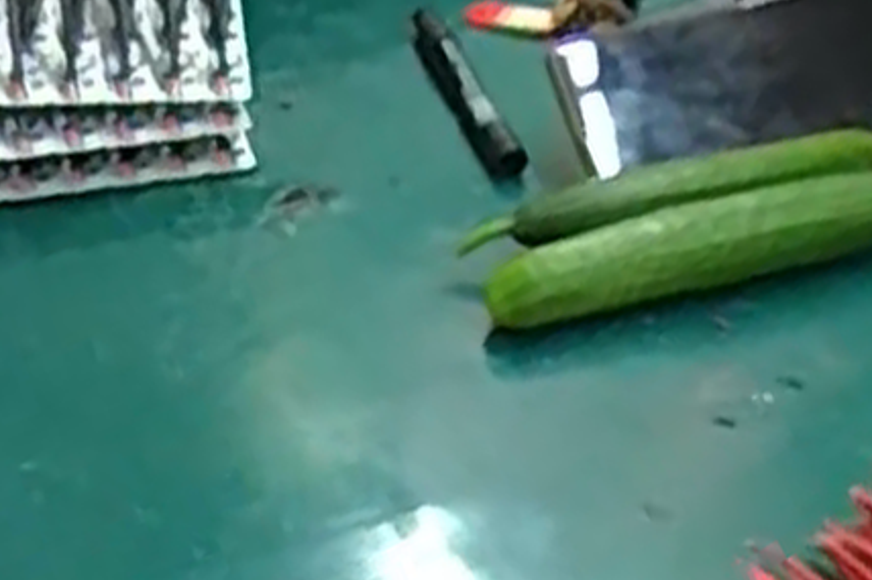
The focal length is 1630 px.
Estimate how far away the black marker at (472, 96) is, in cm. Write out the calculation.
Opposite edges: (413, 12), (515, 178)
Real span across the view ≈ 8.6 cm
Span in pixels = √((515 − 413)² + (178 − 12)²) = 195 px
Distance from the camera = focal length × real span / span in pixels = 1630 × 8.6 / 195 = 71.9 cm
